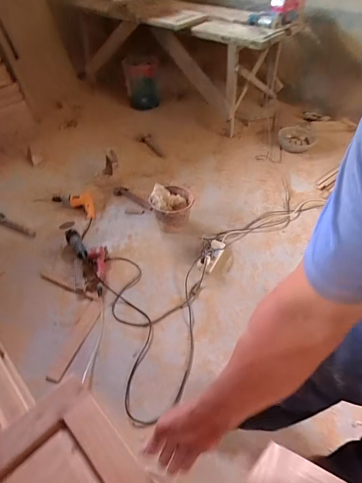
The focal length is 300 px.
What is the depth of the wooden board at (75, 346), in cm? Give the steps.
Edges: (100, 299), (50, 382)
Actual span ≈ 40.0 cm
Apparent span = √((100 − 50)² + (382 − 299)²) = 97 px
Distance = focal length × actual span ÷ apparent span = 300 × 40.0 ÷ 97 = 123.7 cm
